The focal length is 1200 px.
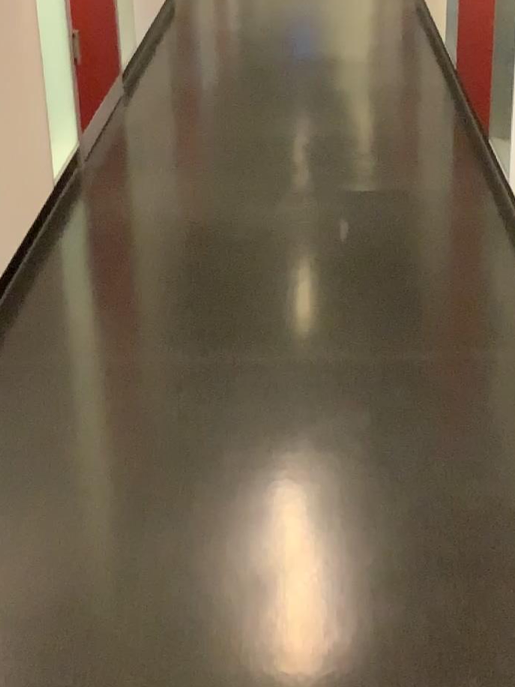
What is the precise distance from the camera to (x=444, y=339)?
3.09 meters

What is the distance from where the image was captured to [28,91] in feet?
11.6

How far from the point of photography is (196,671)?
205 centimetres

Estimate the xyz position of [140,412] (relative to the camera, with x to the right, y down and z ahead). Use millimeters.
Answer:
(-269, 158, 2812)

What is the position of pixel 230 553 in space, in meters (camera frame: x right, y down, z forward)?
(-0.05, 0.39, 2.32)

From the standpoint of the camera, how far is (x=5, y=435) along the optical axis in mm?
2738

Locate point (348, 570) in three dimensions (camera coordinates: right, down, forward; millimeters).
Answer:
(169, 416, 2267)

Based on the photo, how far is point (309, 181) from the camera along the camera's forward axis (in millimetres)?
4198

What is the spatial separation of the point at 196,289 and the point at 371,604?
4.67 feet

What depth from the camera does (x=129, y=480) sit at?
2.56 meters

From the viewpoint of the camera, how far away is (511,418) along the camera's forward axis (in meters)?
2.73

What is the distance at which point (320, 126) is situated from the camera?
15.7 feet

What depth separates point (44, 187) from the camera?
3861 millimetres
